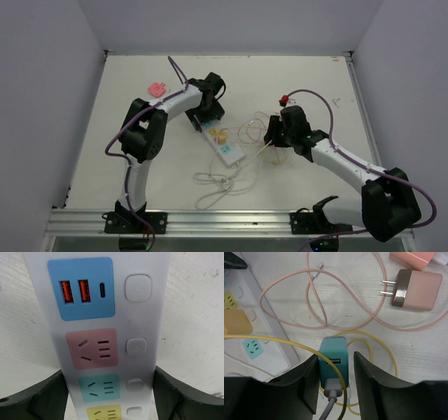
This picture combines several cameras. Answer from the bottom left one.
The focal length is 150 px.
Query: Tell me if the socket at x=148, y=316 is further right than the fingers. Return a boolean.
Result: true
